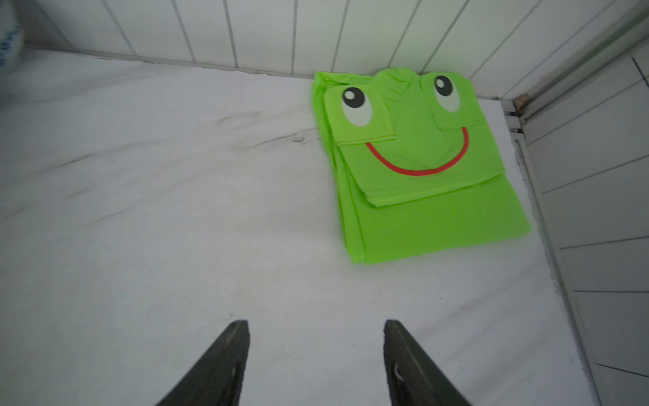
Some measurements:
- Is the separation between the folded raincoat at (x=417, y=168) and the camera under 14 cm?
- No.
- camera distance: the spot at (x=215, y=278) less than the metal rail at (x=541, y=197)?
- Yes.
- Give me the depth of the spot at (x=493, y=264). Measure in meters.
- 0.270 m.
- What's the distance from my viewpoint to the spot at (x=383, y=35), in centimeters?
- 28.3 cm.
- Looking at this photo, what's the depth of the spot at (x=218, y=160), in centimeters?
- 26.4 cm.
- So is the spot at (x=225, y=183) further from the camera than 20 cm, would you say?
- Yes.
